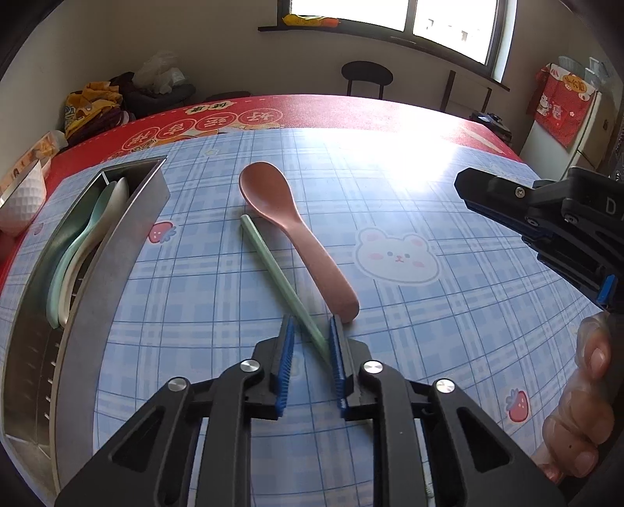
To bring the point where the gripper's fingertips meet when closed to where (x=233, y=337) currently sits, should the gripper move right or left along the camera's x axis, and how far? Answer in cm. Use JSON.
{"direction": "left", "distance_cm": 4.2}

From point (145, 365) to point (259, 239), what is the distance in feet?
0.370

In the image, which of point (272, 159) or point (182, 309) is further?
point (272, 159)

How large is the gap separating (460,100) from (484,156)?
1.198 metres

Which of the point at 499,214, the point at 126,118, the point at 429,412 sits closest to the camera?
the point at 429,412

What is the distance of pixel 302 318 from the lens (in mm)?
130

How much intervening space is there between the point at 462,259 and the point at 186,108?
0.537 metres

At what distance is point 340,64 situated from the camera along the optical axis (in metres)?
0.864

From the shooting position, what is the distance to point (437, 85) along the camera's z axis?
0.945 m

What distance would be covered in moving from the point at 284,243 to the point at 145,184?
11.9 cm

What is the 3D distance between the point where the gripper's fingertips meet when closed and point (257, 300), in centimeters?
3.4

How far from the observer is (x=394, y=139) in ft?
0.973

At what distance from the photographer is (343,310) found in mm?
128

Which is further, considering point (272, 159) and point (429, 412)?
point (272, 159)

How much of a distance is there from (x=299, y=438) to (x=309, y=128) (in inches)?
13.17

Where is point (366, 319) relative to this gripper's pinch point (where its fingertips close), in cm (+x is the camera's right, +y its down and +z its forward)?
(3.4, 0.1, 0.6)

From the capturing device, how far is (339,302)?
12.8cm

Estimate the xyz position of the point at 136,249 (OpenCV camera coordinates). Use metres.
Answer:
(-0.134, -0.008, 0.151)

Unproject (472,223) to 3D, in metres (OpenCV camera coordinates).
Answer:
(0.162, -0.035, 0.197)

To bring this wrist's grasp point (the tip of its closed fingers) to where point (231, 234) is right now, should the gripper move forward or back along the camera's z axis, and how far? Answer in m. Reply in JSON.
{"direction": "forward", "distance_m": 0.041}

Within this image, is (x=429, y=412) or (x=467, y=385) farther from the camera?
(x=467, y=385)

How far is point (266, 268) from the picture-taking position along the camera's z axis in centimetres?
15.4

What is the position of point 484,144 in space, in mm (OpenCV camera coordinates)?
(363, -239, 360)

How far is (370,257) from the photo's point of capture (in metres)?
0.164

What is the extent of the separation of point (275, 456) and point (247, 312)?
3.29 inches

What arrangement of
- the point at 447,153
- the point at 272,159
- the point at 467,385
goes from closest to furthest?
the point at 467,385 → the point at 272,159 → the point at 447,153

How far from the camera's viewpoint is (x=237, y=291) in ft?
0.469
